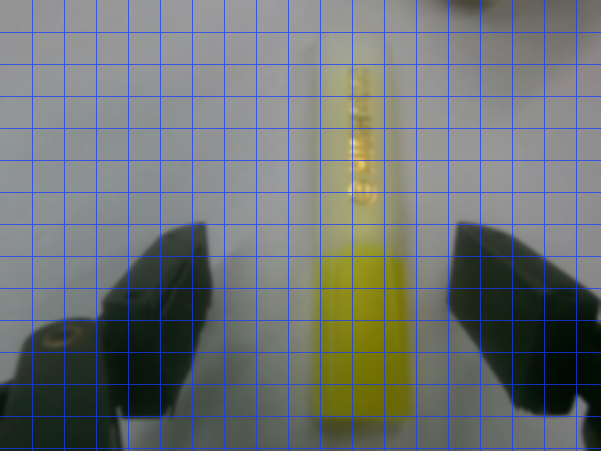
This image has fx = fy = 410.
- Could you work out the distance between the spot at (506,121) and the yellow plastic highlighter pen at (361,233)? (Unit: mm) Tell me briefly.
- 77mm
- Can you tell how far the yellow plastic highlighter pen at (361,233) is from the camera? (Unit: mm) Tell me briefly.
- Looks like 111mm.
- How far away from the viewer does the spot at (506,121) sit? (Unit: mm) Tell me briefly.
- Around 146mm.
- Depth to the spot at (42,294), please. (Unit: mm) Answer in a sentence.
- It's roughly 113mm from the lens.
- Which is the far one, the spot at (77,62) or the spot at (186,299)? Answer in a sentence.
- The spot at (77,62) is the more distant one.
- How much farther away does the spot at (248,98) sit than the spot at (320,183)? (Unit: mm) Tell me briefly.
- Around 22mm, I think.
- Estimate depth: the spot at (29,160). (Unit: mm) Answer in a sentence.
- The camera is 126mm from the spot at (29,160).
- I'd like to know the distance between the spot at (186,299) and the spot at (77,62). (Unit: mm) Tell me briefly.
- Somewhere around 110mm.
